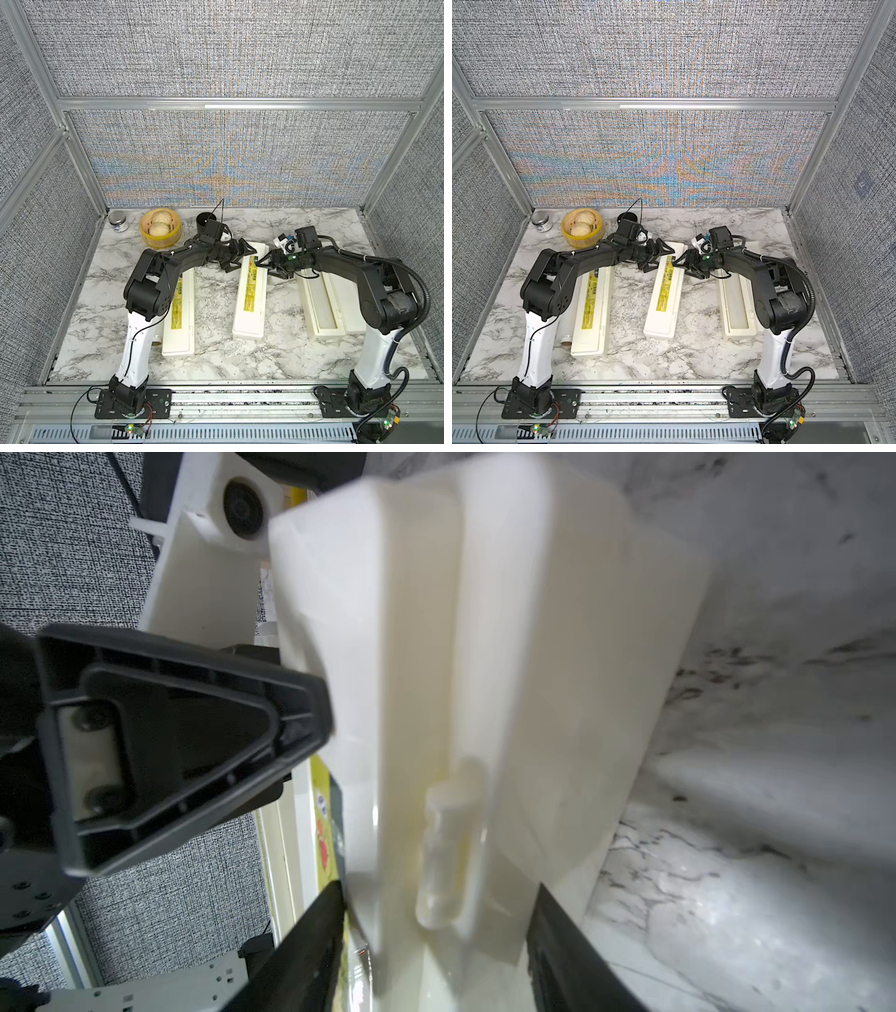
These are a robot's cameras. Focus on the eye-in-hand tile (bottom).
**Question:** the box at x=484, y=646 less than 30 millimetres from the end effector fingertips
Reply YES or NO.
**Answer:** NO

